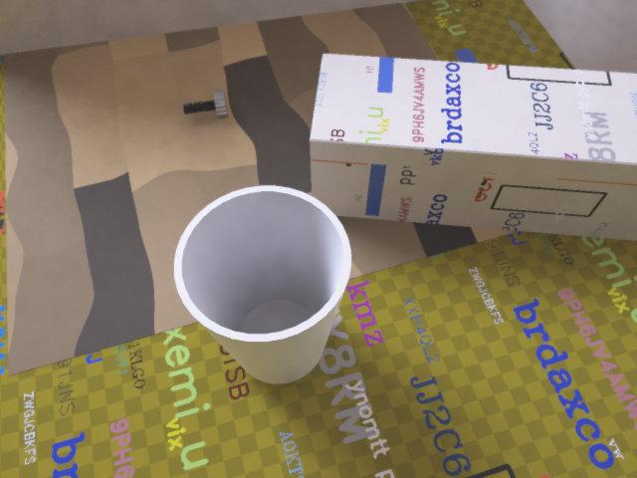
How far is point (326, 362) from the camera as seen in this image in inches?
11.55

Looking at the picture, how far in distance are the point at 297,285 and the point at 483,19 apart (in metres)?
0.288

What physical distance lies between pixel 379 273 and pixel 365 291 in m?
0.015

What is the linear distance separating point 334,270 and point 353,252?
88mm

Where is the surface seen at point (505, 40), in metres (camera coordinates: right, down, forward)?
(0.146, -0.156, 0.424)

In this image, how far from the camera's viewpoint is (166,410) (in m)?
0.281

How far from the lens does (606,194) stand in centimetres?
29.4

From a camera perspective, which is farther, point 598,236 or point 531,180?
point 598,236

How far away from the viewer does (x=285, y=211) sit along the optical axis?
0.245 metres

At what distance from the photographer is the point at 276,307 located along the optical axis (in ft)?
1.002

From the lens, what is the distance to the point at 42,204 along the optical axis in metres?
0.348

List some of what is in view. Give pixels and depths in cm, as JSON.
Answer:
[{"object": "bolt", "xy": [209, 106], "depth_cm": 37.6}]

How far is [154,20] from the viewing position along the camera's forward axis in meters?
0.421

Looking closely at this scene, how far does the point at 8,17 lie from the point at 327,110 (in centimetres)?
27.1

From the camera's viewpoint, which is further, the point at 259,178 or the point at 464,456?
the point at 259,178

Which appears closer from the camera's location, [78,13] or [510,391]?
[510,391]

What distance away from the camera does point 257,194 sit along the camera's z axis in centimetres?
23.7

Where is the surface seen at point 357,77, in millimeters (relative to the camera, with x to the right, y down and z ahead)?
(22, -91, 304)
